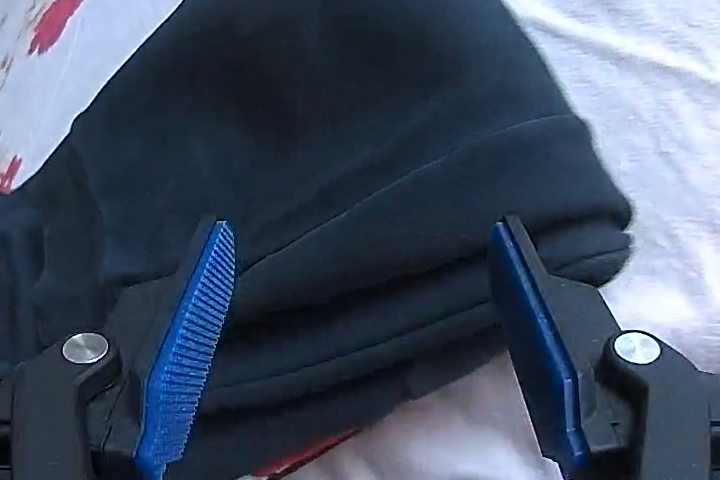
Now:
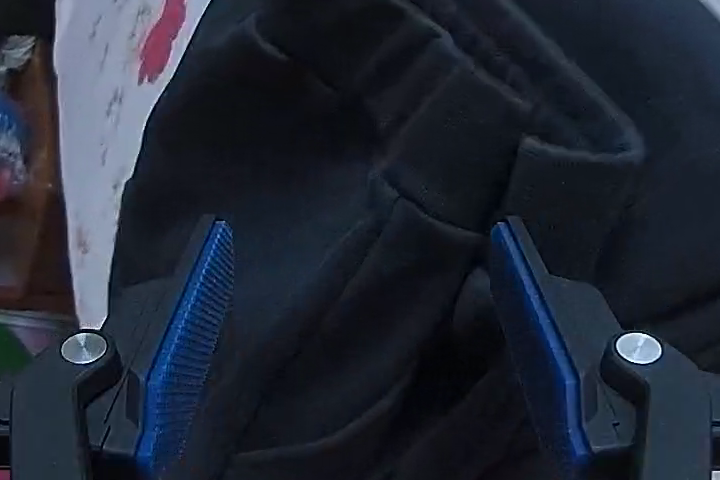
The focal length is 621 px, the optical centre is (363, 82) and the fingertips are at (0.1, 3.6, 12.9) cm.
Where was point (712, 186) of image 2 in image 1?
[491, 166]
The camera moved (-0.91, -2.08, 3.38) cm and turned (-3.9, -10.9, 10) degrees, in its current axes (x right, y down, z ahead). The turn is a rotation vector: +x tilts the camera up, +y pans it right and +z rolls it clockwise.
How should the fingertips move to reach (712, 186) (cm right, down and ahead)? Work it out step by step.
Match in image 1: (491, 166)
Lens distortion: too large to triangulate
Depth ~ 12.4 cm
Right of the camera ~ 8.0 cm
Down from the camera ~ 2.4 cm
From the fingertips = (right, down, depth) - fingertips = (8.0, 2.4, 12.4) - (0.1, 3.6, 12.9) = (7.9, -1.2, -0.5) cm
Would the fingertips close on that exact spot? no
